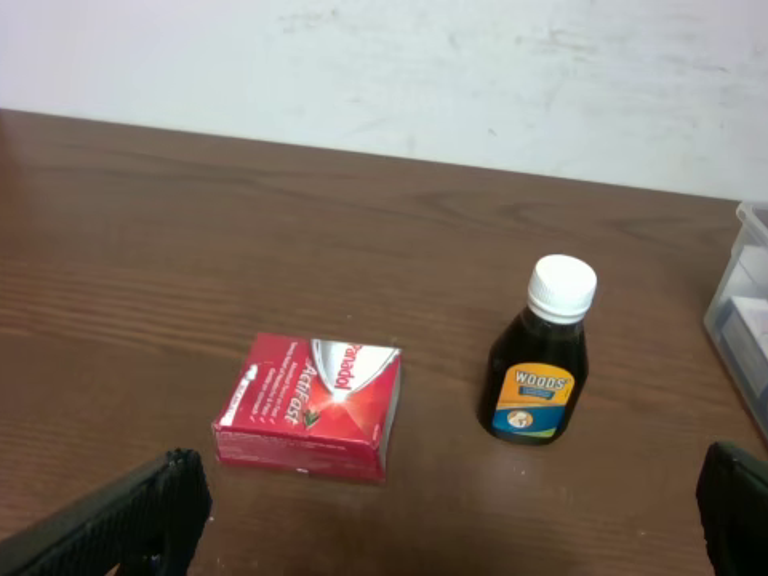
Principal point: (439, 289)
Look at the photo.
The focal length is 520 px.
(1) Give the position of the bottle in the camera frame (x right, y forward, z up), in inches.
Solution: [1.9, 10.3, -1.6]
